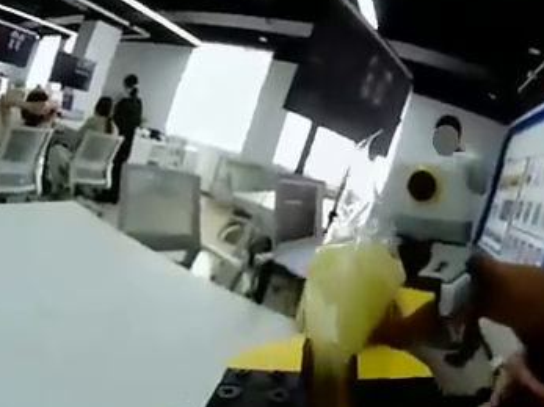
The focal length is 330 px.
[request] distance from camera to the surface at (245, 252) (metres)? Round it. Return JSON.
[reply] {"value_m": 2.1}
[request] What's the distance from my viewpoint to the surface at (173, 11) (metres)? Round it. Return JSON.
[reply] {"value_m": 3.7}
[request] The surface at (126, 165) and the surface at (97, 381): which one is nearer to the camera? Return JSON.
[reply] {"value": "surface at (97, 381)"}
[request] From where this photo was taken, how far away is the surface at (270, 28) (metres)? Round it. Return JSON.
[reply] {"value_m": 3.5}
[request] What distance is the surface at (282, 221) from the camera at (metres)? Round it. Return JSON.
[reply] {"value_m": 1.0}
